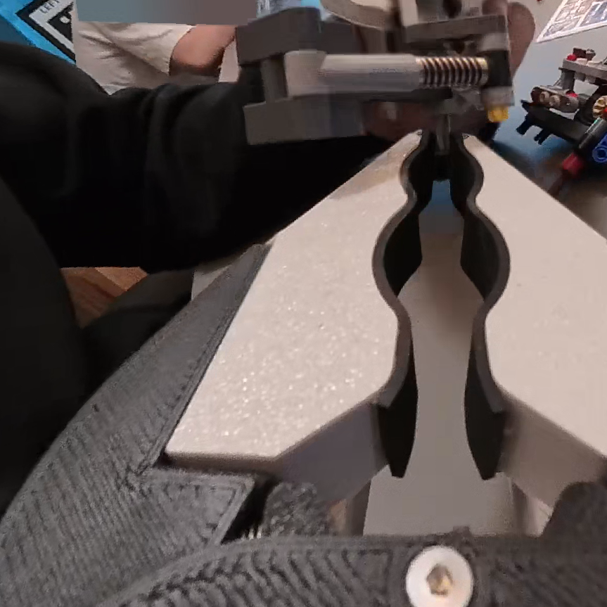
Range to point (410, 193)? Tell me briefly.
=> Roughly 10.4 centimeters from the viewpoint.
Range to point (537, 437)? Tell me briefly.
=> Roughly 6.7 centimeters from the viewpoint.
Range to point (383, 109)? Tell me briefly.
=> Roughly 19.2 centimeters from the viewpoint.
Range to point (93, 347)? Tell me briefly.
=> Roughly 41.0 centimeters from the viewpoint.
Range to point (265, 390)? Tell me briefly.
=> Roughly 7.7 centimeters from the viewpoint.
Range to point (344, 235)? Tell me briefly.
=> Roughly 9.7 centimeters from the viewpoint.
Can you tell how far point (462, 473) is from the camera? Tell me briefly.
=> 18.7 centimeters, roughly.
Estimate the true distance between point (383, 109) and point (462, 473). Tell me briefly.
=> About 12.4 centimeters.
